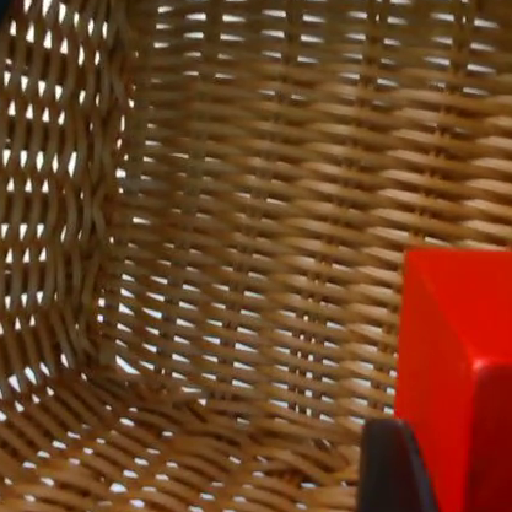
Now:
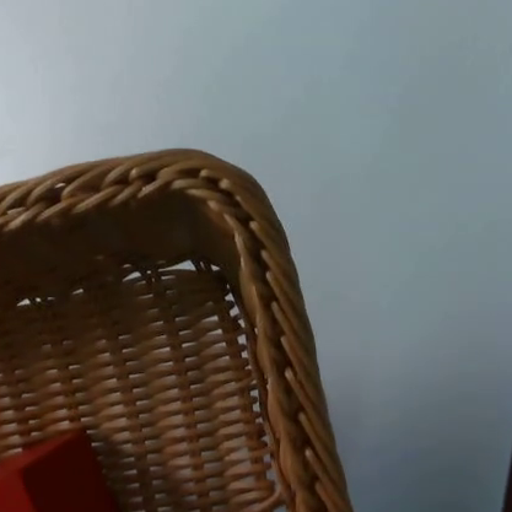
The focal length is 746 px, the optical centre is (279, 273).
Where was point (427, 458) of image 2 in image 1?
out of view
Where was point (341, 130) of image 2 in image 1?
out of view
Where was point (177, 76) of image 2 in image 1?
out of view
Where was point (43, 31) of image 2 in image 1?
out of view
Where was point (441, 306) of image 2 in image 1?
out of view
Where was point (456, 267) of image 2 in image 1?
out of view
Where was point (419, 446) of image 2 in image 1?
out of view
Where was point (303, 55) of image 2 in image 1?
out of view
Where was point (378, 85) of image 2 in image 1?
out of view
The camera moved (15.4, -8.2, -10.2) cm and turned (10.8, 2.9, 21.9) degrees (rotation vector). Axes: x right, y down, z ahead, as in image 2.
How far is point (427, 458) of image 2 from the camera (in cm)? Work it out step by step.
Match in image 1: out of view, so can't triangulate
Depth by eye ≈ 38.8 cm
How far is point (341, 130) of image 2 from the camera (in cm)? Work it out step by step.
Match in image 1: out of view, so can't triangulate
Depth by eye ≈ 41.3 cm
